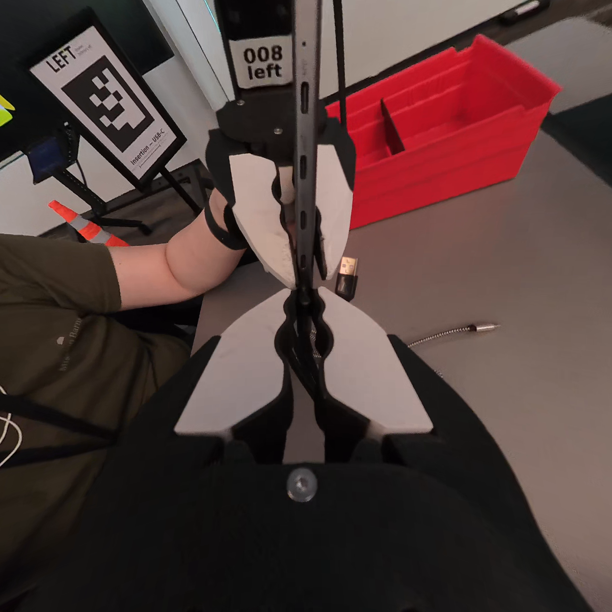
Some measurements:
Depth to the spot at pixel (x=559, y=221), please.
Close to 12 inches.

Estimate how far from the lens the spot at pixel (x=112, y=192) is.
About 107 inches from the camera.

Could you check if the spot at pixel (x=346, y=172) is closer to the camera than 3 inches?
no

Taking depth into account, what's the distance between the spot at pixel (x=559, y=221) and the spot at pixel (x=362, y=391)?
roughly 15 inches

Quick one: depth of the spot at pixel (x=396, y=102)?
17 inches or so.

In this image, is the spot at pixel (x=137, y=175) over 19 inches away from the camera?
yes

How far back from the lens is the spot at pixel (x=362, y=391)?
Looks like 3 inches.

